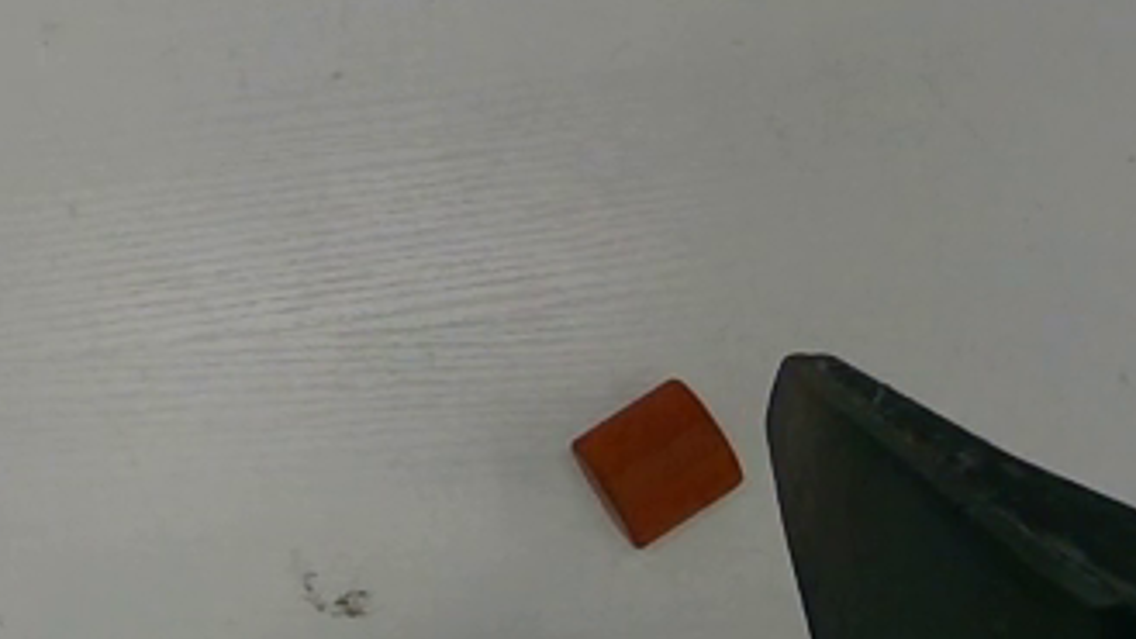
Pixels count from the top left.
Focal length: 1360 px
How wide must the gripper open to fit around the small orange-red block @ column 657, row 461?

0.031m.

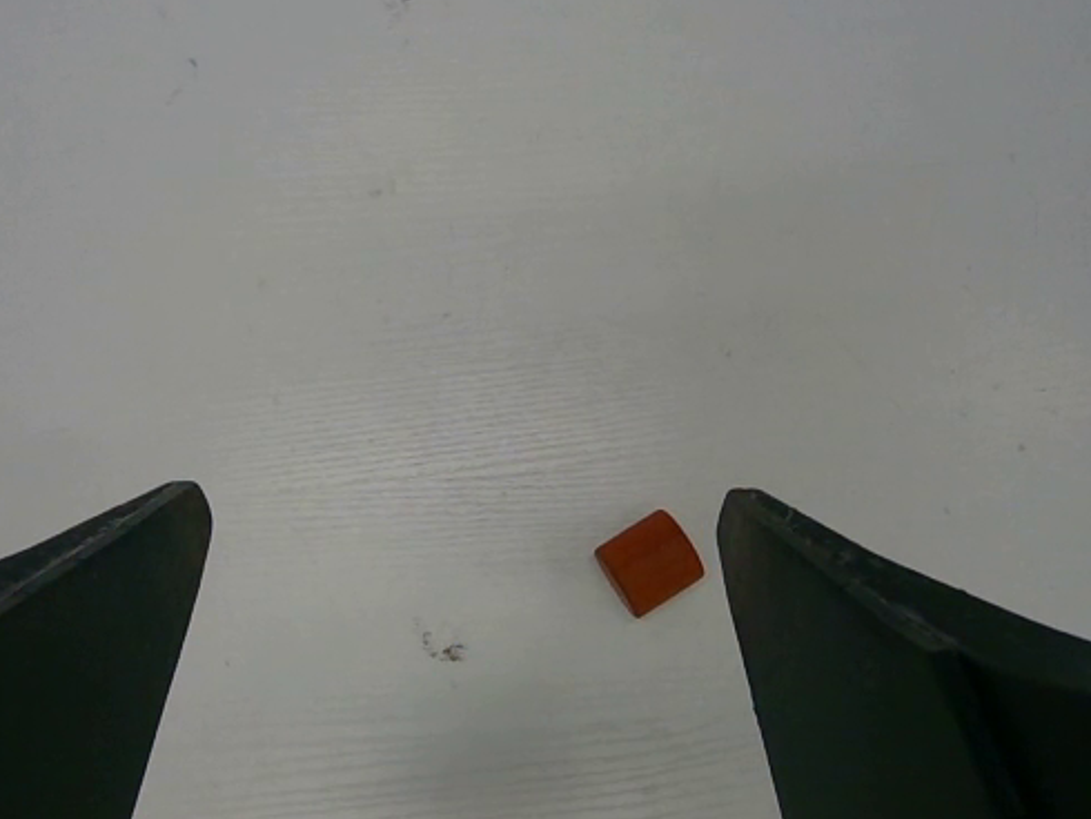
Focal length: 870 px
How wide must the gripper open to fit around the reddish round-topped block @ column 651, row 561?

0.033m.

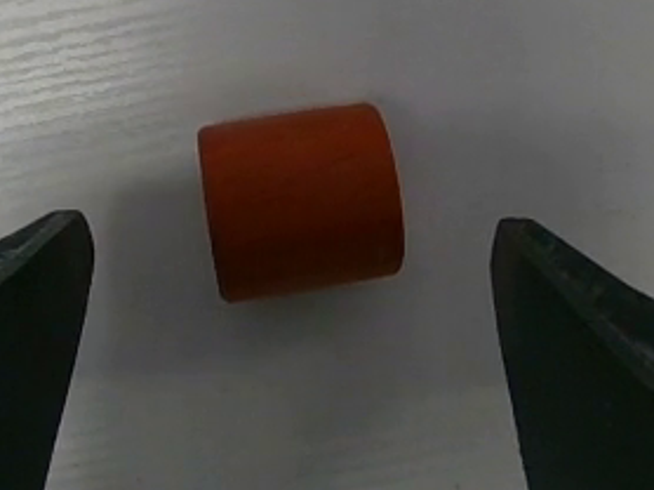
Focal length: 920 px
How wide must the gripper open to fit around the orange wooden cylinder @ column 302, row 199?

0.030m.

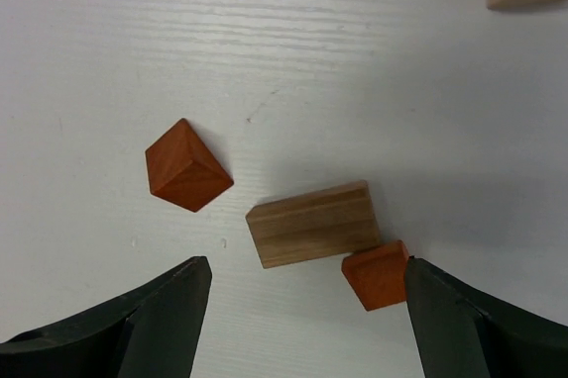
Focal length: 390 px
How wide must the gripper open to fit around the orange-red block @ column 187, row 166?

0.035m.

